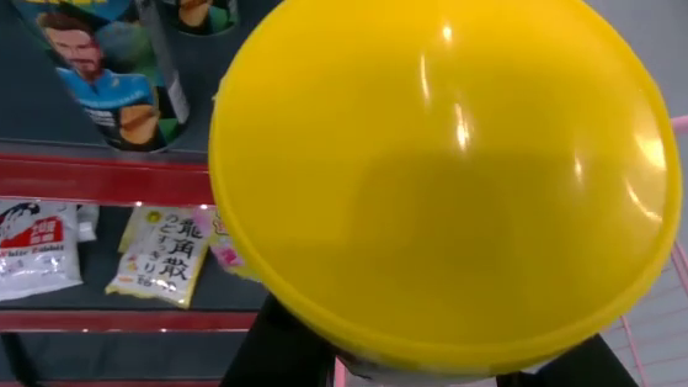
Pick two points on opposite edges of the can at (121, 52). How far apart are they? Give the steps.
Physical size ≈ 6.8 cm
Opposite edges: (67, 87), (160, 27)
Size in the image = √((160 - 67)² + (87 - 27)²) = 111 px
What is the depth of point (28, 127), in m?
0.32
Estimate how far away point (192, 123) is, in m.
0.33
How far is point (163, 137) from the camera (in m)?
0.30
